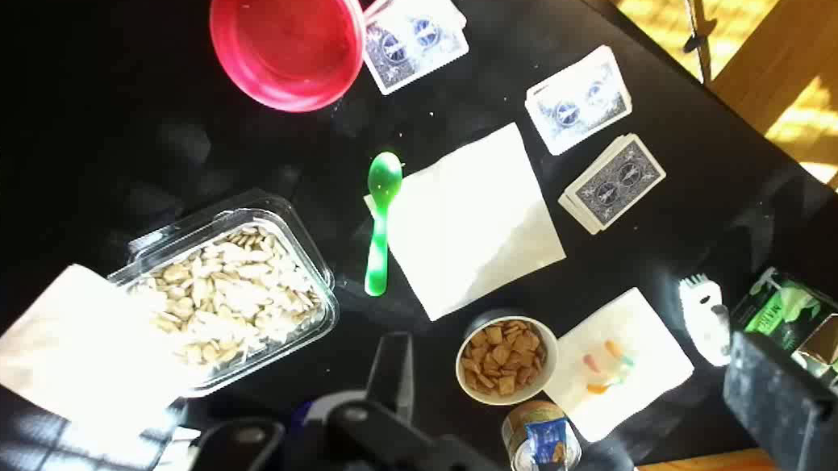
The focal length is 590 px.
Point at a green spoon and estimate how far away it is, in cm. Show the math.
Location: (385, 168)
Edge pixels: (381, 295), (385, 152)
Size in the image = sqrt((385 - 381)^2 + (295 - 152)^2) = 143 px
Real size: about 15.1 cm
Depth = focal length * real size / size in the image = 590 * 15.1 / 143 = 62.3 cm
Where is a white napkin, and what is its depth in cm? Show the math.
Location: (471, 231)
Edge pixels: (395, 258), (539, 189)
Size in the image = sqrt((539 - 395)^2 + (258 - 189)^2) = 160 px
Real size: about 16.7 cm
Depth = focal length * real size / size in the image = 590 * 16.7 / 160 = 61.6 cm
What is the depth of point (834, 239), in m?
0.69
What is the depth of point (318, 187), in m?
0.58
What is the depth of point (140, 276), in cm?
56.0
